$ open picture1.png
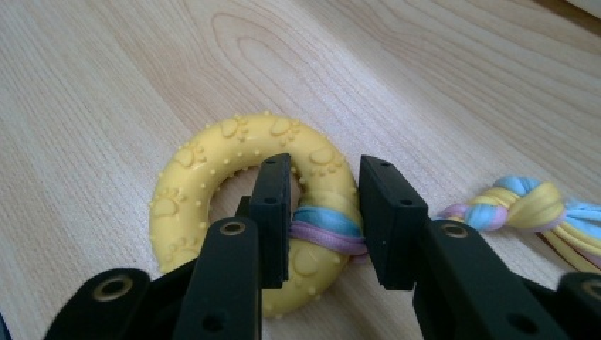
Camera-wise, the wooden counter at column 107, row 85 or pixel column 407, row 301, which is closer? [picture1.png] Pixel column 407, row 301
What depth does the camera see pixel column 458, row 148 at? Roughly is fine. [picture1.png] 5 inches
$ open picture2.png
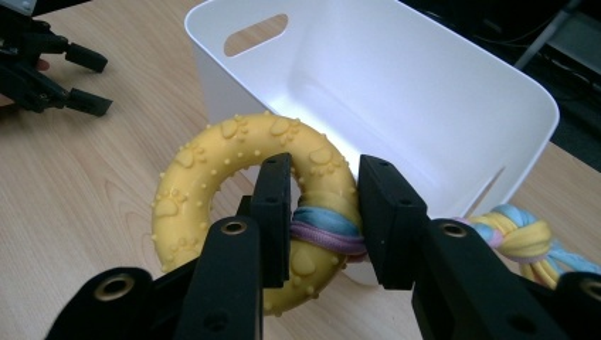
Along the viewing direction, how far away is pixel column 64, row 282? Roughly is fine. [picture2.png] 10 inches
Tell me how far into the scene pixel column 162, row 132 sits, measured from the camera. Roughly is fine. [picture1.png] 5 inches
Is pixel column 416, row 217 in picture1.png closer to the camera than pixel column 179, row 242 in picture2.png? Yep
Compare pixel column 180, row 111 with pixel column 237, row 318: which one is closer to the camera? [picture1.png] Pixel column 237, row 318
